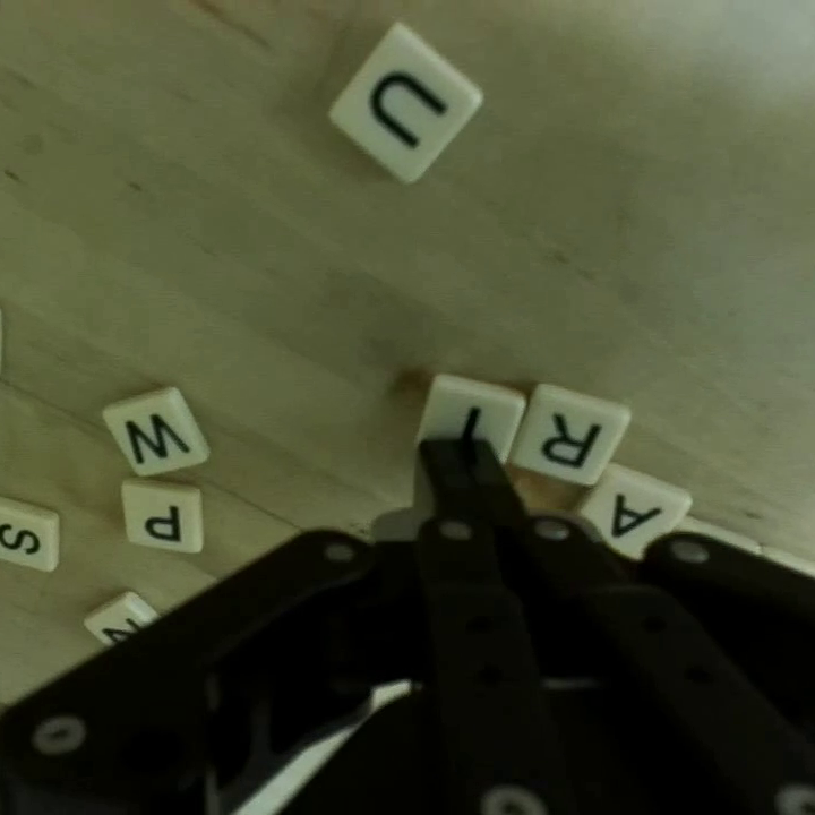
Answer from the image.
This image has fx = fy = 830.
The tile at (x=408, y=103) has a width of 0.02 m.
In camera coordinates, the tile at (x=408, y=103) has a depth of 0.14 m.
